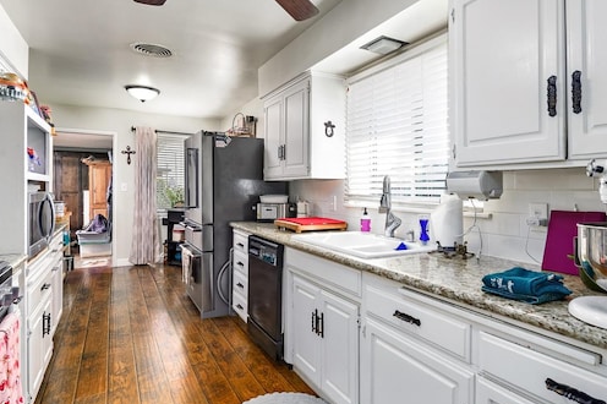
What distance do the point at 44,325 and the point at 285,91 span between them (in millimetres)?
2488

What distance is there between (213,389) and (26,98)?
200 centimetres

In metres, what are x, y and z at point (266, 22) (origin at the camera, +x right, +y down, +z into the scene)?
(-0.28, -1.39, 2.86)

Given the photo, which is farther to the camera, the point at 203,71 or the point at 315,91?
the point at 203,71

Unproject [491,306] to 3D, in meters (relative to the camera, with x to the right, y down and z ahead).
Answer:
(0.56, 0.31, 1.10)

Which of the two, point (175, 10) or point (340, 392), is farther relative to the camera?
point (175, 10)

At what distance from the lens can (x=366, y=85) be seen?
2.88 m

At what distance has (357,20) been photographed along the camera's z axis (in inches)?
91.5

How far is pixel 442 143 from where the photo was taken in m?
2.19

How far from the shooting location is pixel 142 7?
8.74 ft

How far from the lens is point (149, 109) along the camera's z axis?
6.01 m

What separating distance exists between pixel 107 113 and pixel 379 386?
586 centimetres

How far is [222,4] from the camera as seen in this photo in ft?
8.51

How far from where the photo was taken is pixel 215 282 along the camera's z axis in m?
3.64

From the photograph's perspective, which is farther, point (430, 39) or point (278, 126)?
point (278, 126)

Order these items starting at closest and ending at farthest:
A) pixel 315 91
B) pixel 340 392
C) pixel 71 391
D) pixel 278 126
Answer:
pixel 340 392
pixel 71 391
pixel 315 91
pixel 278 126

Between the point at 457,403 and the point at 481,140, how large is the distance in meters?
1.01

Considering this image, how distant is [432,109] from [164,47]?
248 cm

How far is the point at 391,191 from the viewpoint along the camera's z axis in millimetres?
2555

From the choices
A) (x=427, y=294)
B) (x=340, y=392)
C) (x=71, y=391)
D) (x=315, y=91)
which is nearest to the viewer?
(x=427, y=294)

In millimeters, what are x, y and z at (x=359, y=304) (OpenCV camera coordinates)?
(274, 494, 1810)

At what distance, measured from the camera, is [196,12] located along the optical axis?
2719mm

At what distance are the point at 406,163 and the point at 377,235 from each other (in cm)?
57
